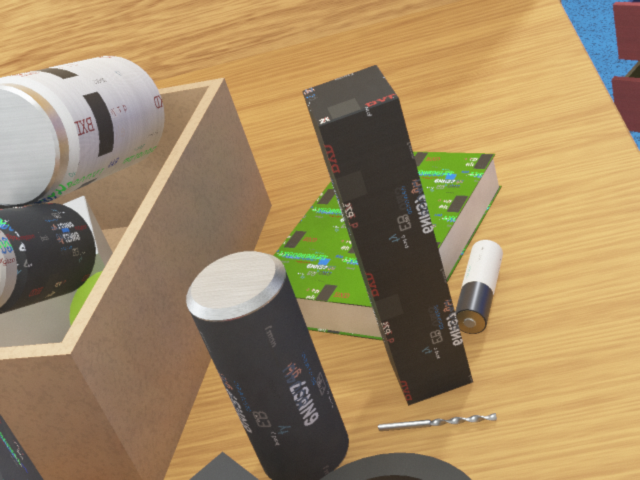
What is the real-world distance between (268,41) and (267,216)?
0.333 m

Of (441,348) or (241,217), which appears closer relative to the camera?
(441,348)

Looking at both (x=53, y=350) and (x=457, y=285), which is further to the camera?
(x=457, y=285)

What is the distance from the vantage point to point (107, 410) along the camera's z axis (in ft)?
1.737

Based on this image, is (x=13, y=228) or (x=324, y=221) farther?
(x=324, y=221)

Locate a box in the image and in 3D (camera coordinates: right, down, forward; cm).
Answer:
[390, 229], at (3.7, -0.5, 50.4)

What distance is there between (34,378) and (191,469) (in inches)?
4.59

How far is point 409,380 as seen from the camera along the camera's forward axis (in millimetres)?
561

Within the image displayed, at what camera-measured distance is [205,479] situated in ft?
1.674

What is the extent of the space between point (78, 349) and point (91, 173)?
0.180 m

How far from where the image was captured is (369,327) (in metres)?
0.627

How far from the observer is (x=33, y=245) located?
58.3cm

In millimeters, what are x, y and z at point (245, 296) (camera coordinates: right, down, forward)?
(-37, 28, 475)

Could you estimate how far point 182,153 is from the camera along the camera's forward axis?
65.1 cm

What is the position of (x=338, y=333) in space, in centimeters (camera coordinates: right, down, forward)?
(1.2, 6.2, 64.2)

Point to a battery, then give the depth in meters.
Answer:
(478, 287), 0.610 meters

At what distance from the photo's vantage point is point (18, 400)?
534 mm

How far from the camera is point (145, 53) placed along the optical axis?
1.064 meters
